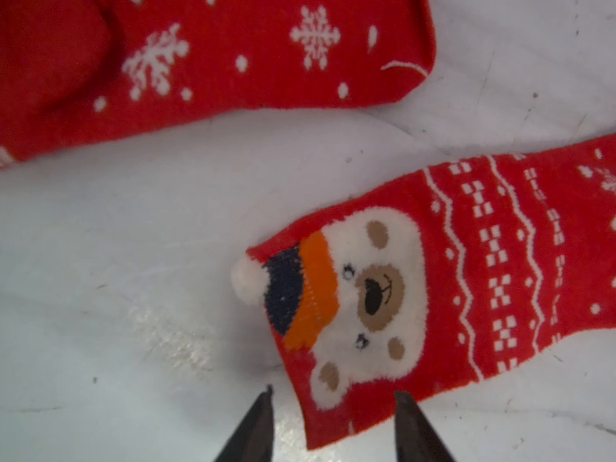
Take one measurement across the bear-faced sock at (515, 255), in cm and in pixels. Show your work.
True size: about 7.7 cm
Endpoints: (482, 156), (546, 347)
Size in pixels = sqrt((546 - 482)^2 + (347 - 156)^2) = 201 px
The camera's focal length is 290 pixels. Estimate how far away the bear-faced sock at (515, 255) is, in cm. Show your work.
Depth = focal length * true size / size in pixels = 290 * 7.7 / 201 = 11.1 cm
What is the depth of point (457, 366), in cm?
11.0
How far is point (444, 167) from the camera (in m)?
0.11
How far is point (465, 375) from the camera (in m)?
0.11
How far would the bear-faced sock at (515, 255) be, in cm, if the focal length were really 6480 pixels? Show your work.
Depth = focal length * true size / size in pixels = 6480 * 7.7 / 201 = 248.2 cm
